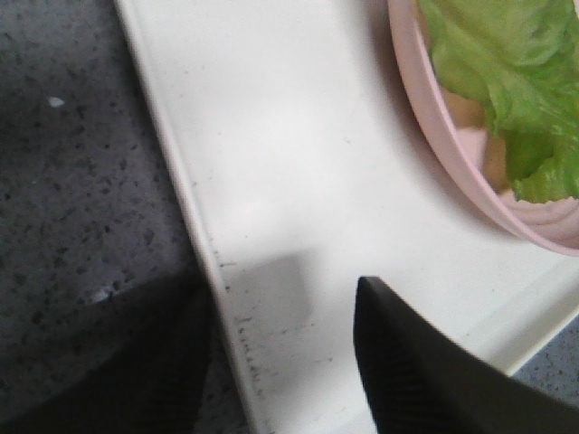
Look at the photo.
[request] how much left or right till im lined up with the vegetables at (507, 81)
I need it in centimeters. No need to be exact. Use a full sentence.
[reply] The left-right offset of the vegetables at (507, 81) with respect to the end effector is 9 cm right.
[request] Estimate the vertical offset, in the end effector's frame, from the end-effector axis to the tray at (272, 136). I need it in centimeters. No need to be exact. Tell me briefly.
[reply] The gripper should go 4 cm up.
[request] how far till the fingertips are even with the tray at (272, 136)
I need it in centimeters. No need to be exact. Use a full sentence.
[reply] The remaining forward travel before the fingers are even with the tray at (272, 136) is 4 cm.
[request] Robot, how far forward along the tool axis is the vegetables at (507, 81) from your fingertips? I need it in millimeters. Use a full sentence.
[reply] Depth-wise, along the approach, the vegetables at (507, 81) lies in front of the fingers by 67 mm.
